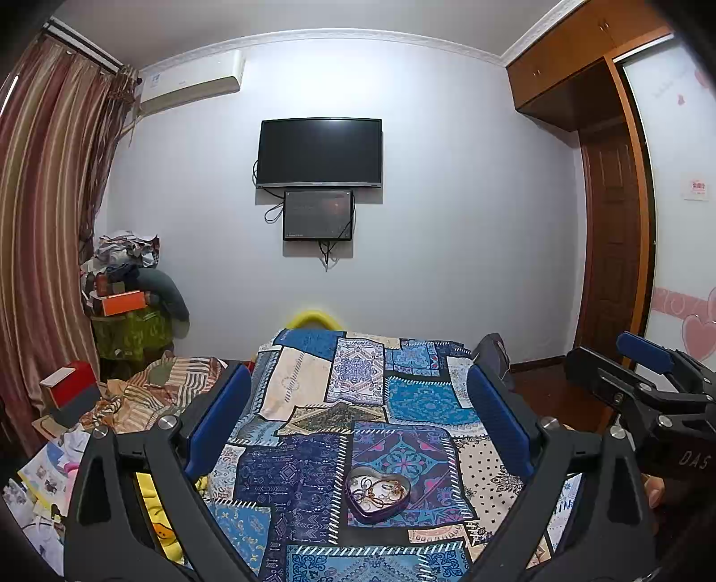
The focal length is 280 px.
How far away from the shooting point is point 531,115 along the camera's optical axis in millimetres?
1528

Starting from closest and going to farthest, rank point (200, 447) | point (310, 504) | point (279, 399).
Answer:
point (200, 447), point (310, 504), point (279, 399)

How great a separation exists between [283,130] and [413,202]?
90.7 cm

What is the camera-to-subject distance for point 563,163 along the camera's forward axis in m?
1.62

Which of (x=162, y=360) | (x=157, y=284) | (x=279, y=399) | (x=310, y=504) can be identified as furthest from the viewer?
(x=157, y=284)

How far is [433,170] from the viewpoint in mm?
1575

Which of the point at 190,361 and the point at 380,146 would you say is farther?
the point at 380,146

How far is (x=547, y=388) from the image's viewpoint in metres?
1.59

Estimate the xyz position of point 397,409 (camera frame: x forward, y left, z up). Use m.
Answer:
(0.672, -0.100, -0.318)

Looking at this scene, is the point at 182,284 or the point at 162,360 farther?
the point at 182,284

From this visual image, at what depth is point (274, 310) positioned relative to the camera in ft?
5.38

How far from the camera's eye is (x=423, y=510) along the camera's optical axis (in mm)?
320

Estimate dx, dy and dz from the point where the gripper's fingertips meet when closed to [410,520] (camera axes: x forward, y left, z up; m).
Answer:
(0.165, -0.076, -0.311)

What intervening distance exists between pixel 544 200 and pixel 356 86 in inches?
61.77

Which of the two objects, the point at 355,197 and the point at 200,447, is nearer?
the point at 200,447

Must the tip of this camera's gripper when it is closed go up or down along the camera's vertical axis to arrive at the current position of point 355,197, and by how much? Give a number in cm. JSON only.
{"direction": "up", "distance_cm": 57.2}

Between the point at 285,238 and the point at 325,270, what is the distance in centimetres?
30.3

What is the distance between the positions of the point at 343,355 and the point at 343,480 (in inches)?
21.75

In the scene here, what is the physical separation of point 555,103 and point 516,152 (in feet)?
1.76

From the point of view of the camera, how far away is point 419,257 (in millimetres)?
1654

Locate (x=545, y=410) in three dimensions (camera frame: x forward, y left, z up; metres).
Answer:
(1.350, -1.204, -0.791)

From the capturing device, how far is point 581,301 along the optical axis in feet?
5.59

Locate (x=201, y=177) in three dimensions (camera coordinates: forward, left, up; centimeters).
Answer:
(147.2, 102.6, 72.1)

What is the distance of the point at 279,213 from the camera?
155.6 cm

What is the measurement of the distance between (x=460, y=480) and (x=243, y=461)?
40.2 centimetres

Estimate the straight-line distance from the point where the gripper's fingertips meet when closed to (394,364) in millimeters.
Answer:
810

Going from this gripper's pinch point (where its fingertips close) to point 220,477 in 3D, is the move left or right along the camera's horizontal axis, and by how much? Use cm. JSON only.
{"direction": "left", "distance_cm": 26.5}
